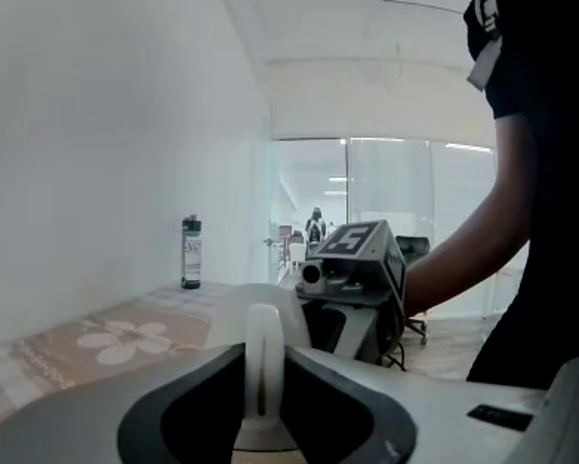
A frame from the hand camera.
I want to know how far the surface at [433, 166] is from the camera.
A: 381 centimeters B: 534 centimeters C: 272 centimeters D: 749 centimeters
C
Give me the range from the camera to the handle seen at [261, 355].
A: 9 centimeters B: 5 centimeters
A
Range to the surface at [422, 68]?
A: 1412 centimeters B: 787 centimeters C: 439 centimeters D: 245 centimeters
D
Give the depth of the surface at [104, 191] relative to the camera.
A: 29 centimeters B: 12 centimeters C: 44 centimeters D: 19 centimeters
C
